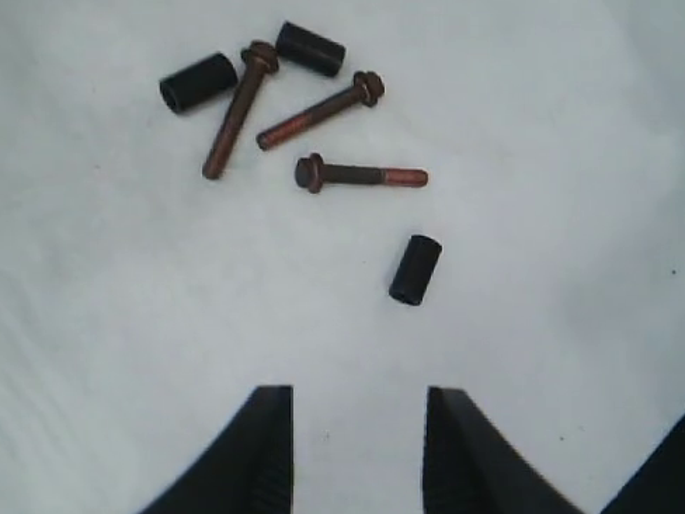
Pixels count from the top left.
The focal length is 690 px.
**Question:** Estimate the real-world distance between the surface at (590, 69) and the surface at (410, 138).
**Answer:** ~130 mm

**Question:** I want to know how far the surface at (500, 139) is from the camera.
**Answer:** ~383 mm

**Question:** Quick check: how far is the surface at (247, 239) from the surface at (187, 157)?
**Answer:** ~47 mm

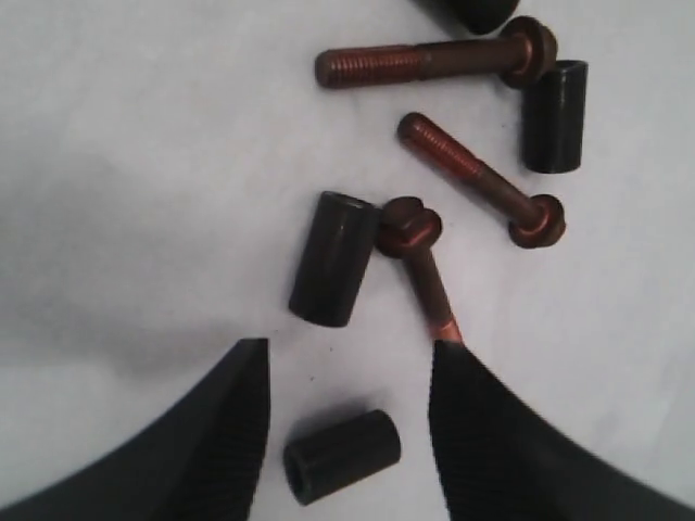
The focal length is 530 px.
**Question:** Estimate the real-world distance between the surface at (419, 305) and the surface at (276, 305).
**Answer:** ~50 mm

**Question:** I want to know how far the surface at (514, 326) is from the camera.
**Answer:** ~198 mm

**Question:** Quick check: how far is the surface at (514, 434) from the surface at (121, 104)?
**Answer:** ~97 mm

